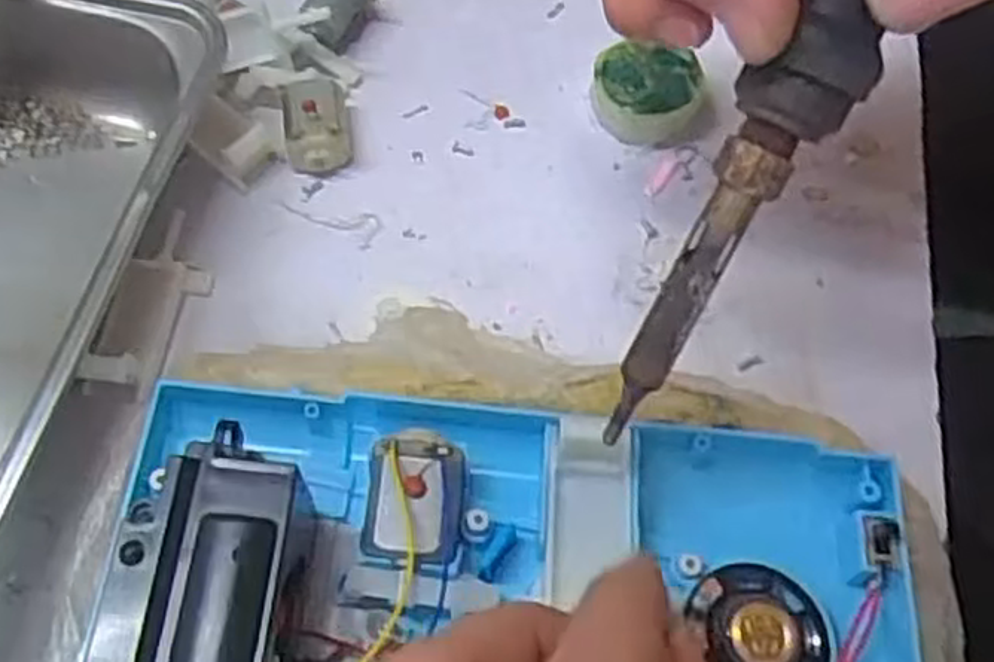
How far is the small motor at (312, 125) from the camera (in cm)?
30.9
